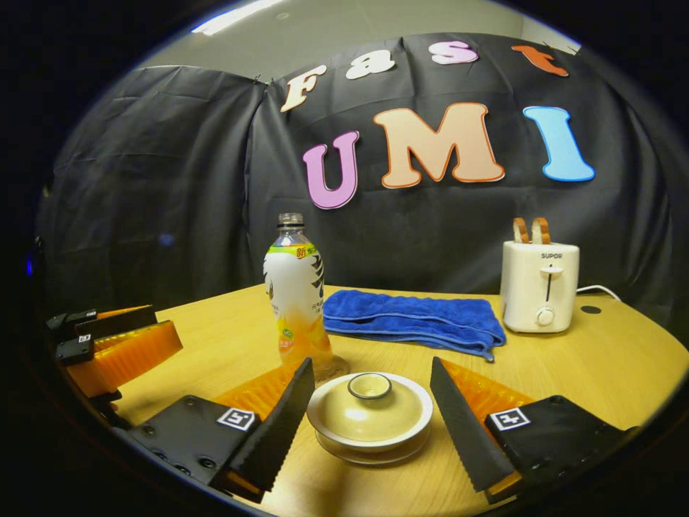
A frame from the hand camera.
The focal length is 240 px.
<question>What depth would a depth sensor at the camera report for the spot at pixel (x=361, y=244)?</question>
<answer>77.2 centimeters</answer>
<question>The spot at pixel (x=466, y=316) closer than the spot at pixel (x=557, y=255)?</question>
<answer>no</answer>
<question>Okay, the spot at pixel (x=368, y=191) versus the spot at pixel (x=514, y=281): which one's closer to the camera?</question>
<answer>the spot at pixel (x=514, y=281)</answer>
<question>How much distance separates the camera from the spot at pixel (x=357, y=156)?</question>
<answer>75.0 centimeters</answer>
